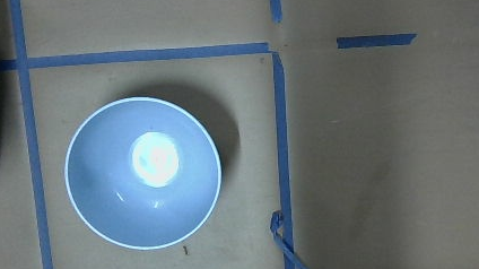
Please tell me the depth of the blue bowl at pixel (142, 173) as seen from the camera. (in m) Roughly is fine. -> 0.51 meters
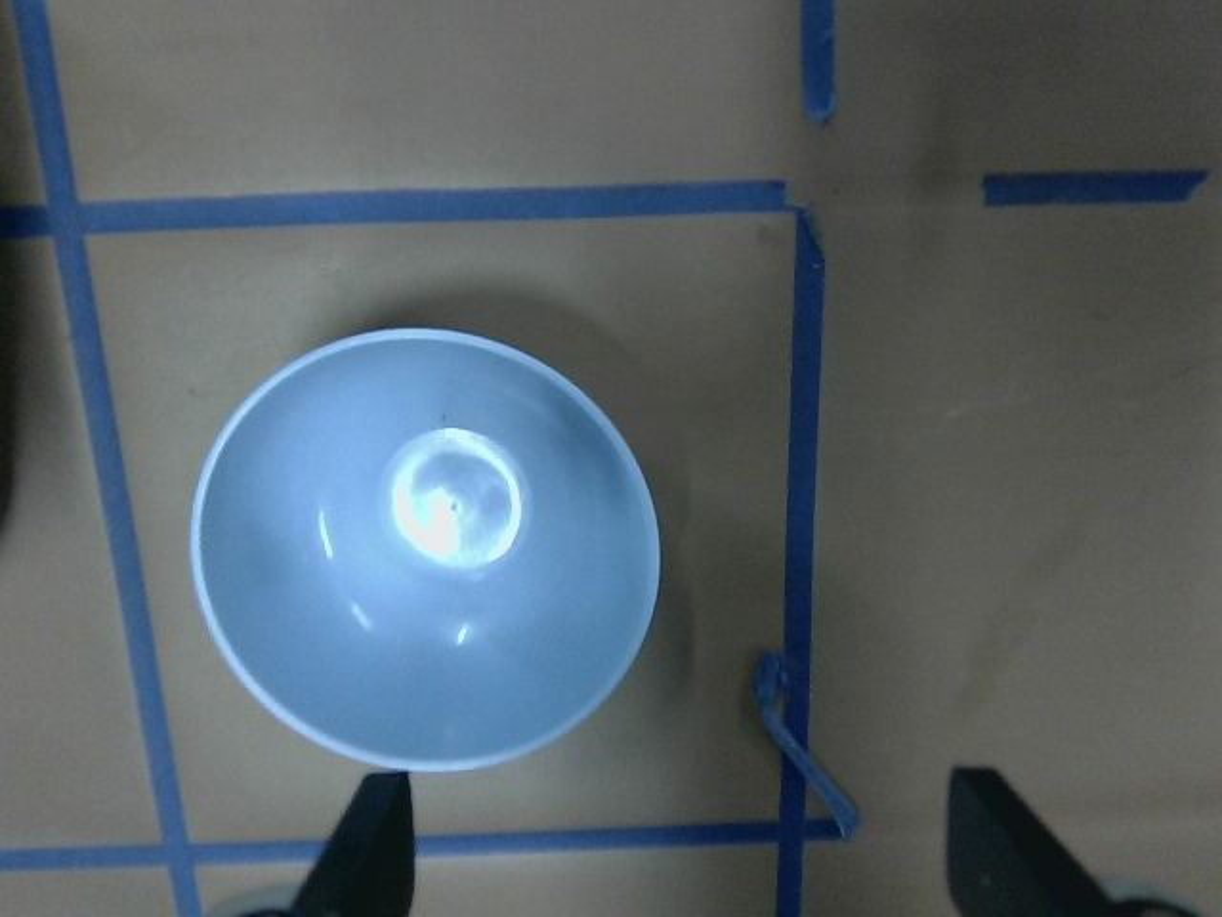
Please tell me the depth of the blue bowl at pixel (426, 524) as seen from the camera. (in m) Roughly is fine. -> 0.31 meters
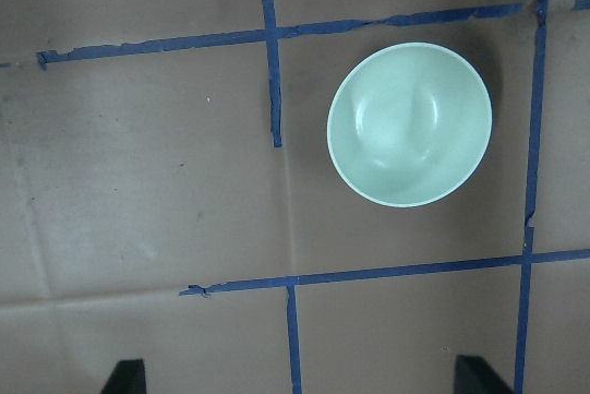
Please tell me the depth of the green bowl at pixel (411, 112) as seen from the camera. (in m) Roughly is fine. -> 0.46 meters
